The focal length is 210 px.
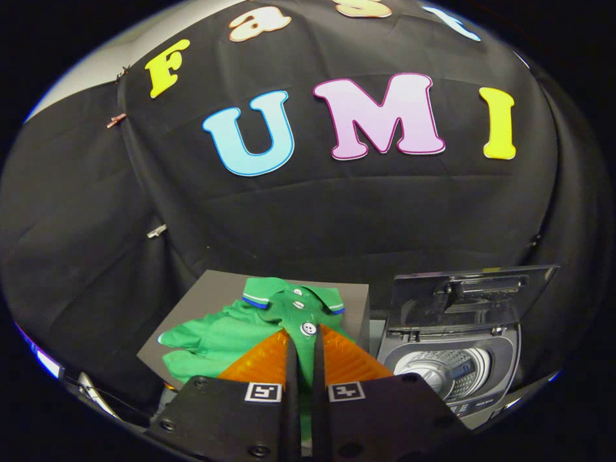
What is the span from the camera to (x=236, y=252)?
1.03 metres

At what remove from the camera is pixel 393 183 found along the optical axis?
0.66 m

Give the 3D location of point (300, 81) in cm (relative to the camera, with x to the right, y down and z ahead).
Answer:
(-2.2, -53.0, 50.4)

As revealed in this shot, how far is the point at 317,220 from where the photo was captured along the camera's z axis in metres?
0.81

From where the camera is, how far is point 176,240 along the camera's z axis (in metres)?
0.98

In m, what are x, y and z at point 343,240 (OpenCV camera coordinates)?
(0.140, 0.043, 0.842)

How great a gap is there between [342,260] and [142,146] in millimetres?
1144

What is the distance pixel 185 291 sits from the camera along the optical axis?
107.3 centimetres

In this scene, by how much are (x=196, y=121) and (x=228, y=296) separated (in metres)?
0.72

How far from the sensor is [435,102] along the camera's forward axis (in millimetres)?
444

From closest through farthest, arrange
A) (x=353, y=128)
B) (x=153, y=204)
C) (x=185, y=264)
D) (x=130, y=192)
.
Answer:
(x=353, y=128), (x=130, y=192), (x=153, y=204), (x=185, y=264)

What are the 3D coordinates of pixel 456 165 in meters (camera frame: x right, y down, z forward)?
(0.485, -0.251, 0.552)

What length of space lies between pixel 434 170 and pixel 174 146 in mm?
997

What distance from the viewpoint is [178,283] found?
1029mm

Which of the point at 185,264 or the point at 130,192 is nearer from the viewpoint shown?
the point at 130,192

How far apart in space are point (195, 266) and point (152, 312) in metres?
0.41

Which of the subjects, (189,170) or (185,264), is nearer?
(189,170)

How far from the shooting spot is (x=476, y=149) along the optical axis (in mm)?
491

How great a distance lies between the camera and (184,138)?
688 millimetres

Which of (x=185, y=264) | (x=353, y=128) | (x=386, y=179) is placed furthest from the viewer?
(x=185, y=264)

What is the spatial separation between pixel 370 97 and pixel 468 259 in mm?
825

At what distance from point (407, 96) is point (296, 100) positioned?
33.7 centimetres

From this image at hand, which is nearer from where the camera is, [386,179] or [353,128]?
[353,128]
